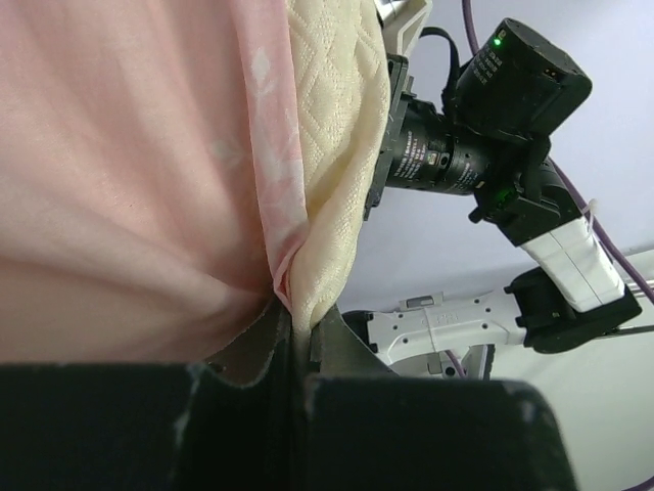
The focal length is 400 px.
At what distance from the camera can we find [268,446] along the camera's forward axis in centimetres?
6.1

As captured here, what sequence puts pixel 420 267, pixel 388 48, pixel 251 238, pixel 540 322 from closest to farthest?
pixel 251 238 → pixel 388 48 → pixel 540 322 → pixel 420 267

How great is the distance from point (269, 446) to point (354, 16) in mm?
118

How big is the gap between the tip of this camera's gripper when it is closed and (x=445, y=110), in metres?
0.196

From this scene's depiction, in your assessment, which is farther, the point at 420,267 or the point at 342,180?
the point at 420,267

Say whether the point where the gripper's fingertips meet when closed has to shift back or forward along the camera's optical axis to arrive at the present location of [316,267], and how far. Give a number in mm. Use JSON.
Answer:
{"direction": "back", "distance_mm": 44}

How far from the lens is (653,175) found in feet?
2.428

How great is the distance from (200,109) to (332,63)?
0.043 meters

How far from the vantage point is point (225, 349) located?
0.285 feet

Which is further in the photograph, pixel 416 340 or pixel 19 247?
pixel 416 340

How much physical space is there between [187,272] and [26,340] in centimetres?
5.7

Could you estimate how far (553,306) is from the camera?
47.3 cm

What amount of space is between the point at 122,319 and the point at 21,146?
0.060m

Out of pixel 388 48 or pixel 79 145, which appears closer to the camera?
pixel 79 145

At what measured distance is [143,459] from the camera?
29mm

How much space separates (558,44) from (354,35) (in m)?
0.635

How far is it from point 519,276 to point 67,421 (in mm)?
548

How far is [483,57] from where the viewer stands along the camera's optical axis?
24.9 centimetres

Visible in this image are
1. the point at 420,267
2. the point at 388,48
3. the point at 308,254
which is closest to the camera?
the point at 308,254

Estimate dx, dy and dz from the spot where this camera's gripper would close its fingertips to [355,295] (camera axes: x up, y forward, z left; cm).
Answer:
(-8.9, 75.8, -7.3)

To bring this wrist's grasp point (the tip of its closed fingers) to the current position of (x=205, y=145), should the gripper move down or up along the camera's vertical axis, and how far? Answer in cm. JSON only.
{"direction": "up", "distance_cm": 4.9}

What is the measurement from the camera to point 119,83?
116mm

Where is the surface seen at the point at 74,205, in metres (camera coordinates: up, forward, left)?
(0.013, 0.121, 0.077)

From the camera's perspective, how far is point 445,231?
0.783m

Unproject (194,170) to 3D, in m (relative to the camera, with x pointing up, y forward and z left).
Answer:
(0.024, 0.123, 0.040)

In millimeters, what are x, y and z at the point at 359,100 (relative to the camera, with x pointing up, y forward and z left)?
(45, 123, -10)

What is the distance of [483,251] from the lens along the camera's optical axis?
2.646ft
